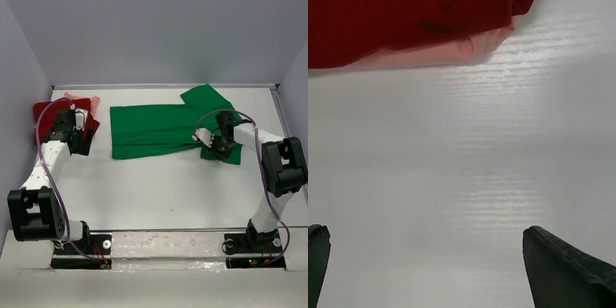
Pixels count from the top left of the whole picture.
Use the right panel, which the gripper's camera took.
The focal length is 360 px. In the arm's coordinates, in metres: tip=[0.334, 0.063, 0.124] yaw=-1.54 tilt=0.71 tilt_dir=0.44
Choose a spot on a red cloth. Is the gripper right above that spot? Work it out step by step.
Red cloth: at (324, 10)
Going straight down, the gripper lands at: (480, 176)
Gap right in the picture: about -0.073 m
Gap up in the picture: about 0.099 m
Picture right, in the arm's axes = (cos(yaw), sin(yaw)) = (cos(-1.54), sin(-1.54)) = (0.031, -1.000)
Picture up, in the arm's axes = (-sin(yaw), cos(yaw)) = (1.000, 0.031)
Move = gap right * picture right + gap up * picture up = -0.073 * (0.031, -1.000) + 0.099 * (1.000, 0.031) = (0.097, 0.076) m
Goal = tip + move = (0.334, 0.063) + (0.097, 0.076) = (0.431, 0.139) m
Length of the move = sqrt(0.097^2 + 0.076^2) = 0.123 m
Lined up (within 0.02 m)? 0.123 >= 0.02, so no
